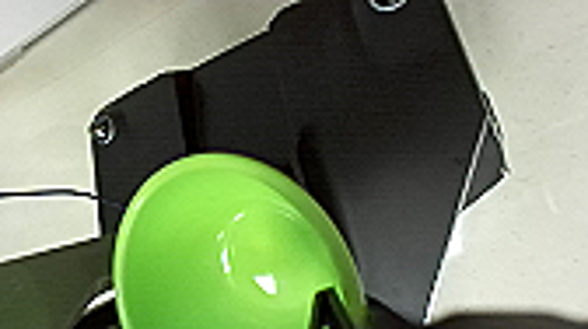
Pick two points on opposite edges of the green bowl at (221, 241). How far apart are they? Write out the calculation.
True size: about 10.6 cm
Opposite edges: (117, 241), (341, 241)
Size in pixels = 341 - 117 = 224 px
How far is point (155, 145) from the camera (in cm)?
54.5
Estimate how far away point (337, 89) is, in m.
0.423
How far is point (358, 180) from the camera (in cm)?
39.4
